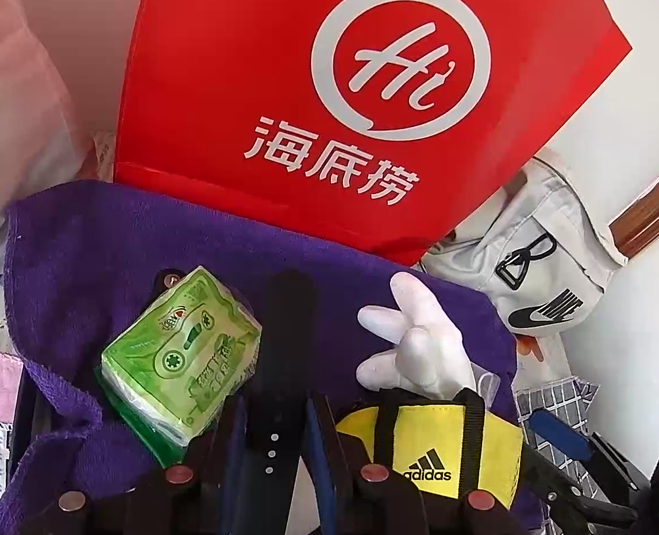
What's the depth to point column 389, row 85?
14.7 centimetres
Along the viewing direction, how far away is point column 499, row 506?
6.2 centimetres
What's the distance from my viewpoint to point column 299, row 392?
11.8 centimetres
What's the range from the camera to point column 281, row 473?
10.7 centimetres
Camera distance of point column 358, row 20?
11.9 centimetres
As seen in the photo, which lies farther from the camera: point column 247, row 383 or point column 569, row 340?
Point column 569, row 340
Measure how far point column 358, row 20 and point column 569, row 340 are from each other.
70.5 centimetres
